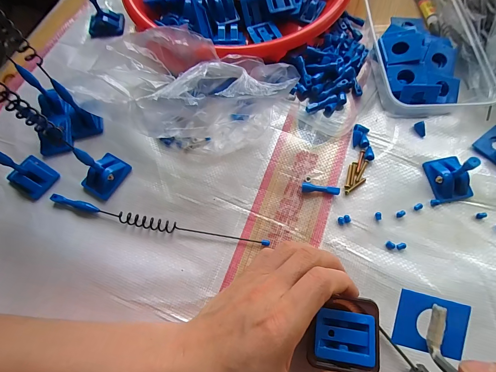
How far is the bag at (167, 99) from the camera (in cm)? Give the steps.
Edge pixels: (75, 52), (271, 119)
Physical size ≈ 21.8 cm
Size in the image = sqrt((271 - 75)^2 + (119 - 52)^2) = 207 px
Focal length ≈ 260 px
Depth = focal length * physical size / size in the image = 260 * 21.8 / 207 = 27.4 cm
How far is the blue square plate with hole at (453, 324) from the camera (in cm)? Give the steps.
Edge pixels: (395, 315), (466, 333)
Physical size ≈ 4.3 cm
Size in the image = sqrt((466 - 395)^2 + (333 - 315)^2) = 73 px
Depth = focal length * physical size / size in the image = 260 * 4.3 / 73 = 15.3 cm
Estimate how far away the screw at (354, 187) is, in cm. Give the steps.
Edge pixels: (344, 193), (365, 178)
Physical size ≈ 2.7 cm
Size in the image = sqrt((365 - 344)^2 + (193 - 178)^2) = 26 px
Depth = focal length * physical size / size in the image = 260 * 2.7 / 26 = 27.0 cm
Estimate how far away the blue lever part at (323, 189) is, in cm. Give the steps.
Edge pixels: (301, 187), (340, 190)
Physical size ≈ 4.0 cm
Size in the image = sqrt((340 - 301)^2 + (190 - 187)^2) = 39 px
Depth = focal length * physical size / size in the image = 260 * 4.0 / 39 = 26.7 cm
